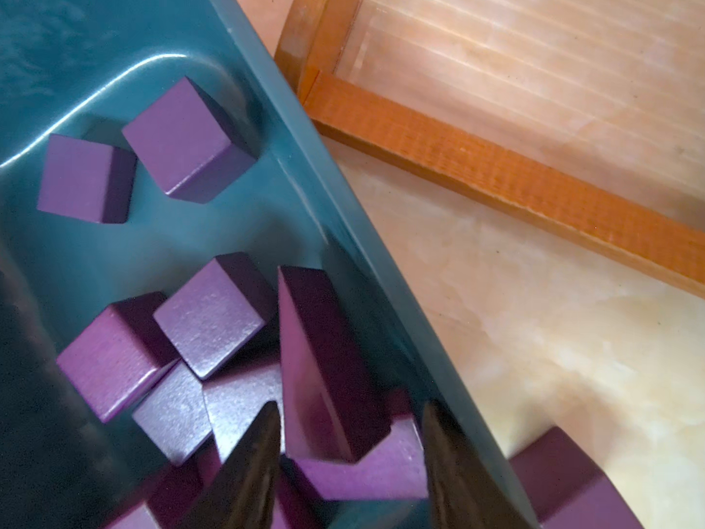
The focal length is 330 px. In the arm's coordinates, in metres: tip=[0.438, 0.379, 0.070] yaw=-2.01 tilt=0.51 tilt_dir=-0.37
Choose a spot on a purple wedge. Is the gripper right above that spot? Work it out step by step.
Purple wedge: pixel (324, 356)
Where the gripper would land: (349, 420)
Error right in the image: about -0.009 m
Error up in the image: about 0.016 m
Image right, in the arm's axes = (cos(yaw), sin(yaw)) = (cos(-2.01), sin(-2.01)) = (-0.425, -0.905)
Image up, in the arm's axes = (-sin(yaw), cos(yaw)) = (0.905, -0.425)
Move = error right * image right + error up * image up = -0.009 * (-0.425, -0.905) + 0.016 * (0.905, -0.425) = (0.018, 0.001) m
Target = tip + move = (0.438, 0.379) + (0.018, 0.001) = (0.456, 0.380) m
Length of the move = sqrt(0.018^2 + 0.001^2) = 0.018 m
Lined up (within 0.02 m)? 0.018 < 0.02, so yes
